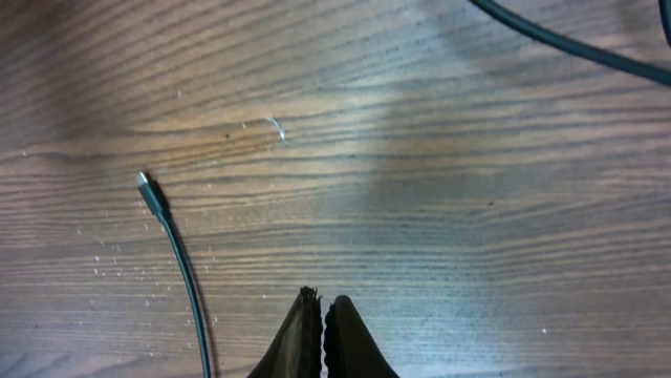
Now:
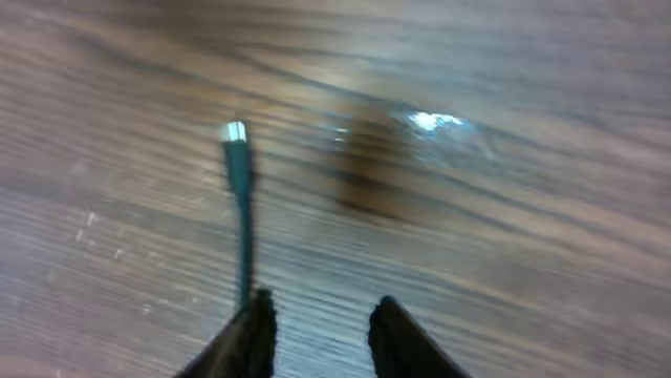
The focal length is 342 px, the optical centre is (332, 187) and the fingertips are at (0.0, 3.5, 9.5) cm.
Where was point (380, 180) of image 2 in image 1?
[232, 175]
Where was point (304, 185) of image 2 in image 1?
[194, 194]
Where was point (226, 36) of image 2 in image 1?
[117, 123]
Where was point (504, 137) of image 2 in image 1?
[284, 120]
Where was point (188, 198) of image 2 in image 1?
[139, 228]
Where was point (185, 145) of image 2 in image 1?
[124, 196]
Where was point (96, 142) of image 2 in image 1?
[81, 213]
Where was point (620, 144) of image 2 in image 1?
[353, 95]
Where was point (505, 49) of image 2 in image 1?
[263, 65]
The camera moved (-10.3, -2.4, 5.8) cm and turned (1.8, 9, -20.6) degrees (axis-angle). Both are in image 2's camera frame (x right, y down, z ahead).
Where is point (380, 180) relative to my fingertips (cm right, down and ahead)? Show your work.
In image 1: (232, 175)
Lens distortion: small
With the camera's turn undone = (232, 175) rotated by (-1.8, -9, 20.6) degrees = (181, 139)
Parallax in x = 181 - 380 = -199 px
Pixels from centre = 181 - 332 = -151 px
Depth = (focal length * move right - pixels from centre * move ahead) / parallax = (342 * (-10.3) - (-151) * 5.8) / (-199) = (-3522.6 - (-875.8)) / (-199) = -2646.8 / (-199) = 13.3 cm
Right of the camera = (x - centre x) * depth / focal length = (380 - 332) * 13.3 / 342 = 1.9 cm
Down from the camera = (y - centre y) * depth / focal length = (180 - 187) * 13.3 / 342 = -0.3 cm
Offset = (right, down, depth) - fingertips = (1.9, -0.3, 13.3) - (0.0, 3.5, 9.5) = (1.9, -3.8, 3.8) cm
Between the fingers? no
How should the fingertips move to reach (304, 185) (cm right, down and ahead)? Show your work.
In image 1: (194, 194)
Lens distortion: small
With the camera's turn undone = (194, 194) rotated by (-1.8, -9, 20.6) degrees = (133, 143)
Parallax in x = 133 - 304 = -171 px
Pixels from centre = 133 - 332 = -199 px
Depth = (focal length * move right - pixels from centre * move ahead) / parallax = (342 * (-10.3) - (-199) * 5.8) / (-171) = (-3522.6 - (-1154.2)) / (-171) = -2368.4 / (-171) = 13.9 cm
Right of the camera = (x - centre x) * depth / focal length = (304 - 332) * 13.9 / 342 = -1.1 cm
Down from the camera = (y - centre y) * depth / focal length = (185 - 187) * 13.9 / 342 = -0.1 cm
Offset = (right, down, depth) - fingertips = (-1.1, -0.1, 13.9) - (0.0, 3.5, 9.5) = (-1.1, -3.6, 4.4) cm
Between the fingers? no
